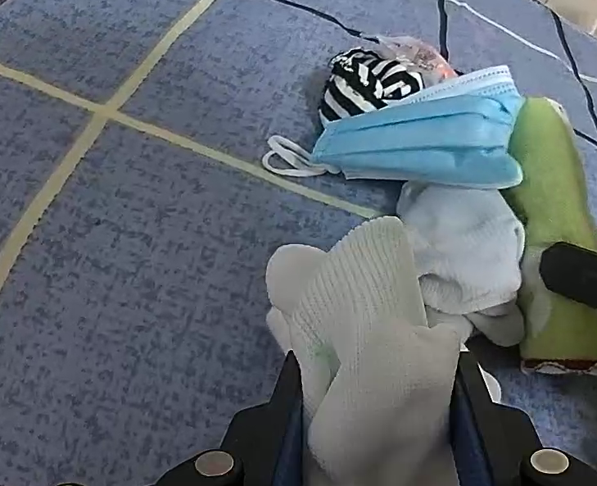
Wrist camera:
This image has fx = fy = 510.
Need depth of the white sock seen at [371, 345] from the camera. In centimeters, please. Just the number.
9.5
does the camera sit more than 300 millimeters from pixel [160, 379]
no
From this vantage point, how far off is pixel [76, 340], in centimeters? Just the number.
15.3
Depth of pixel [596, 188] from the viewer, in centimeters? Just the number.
30.7
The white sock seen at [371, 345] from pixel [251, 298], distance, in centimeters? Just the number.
9.4
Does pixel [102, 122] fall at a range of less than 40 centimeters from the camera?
yes
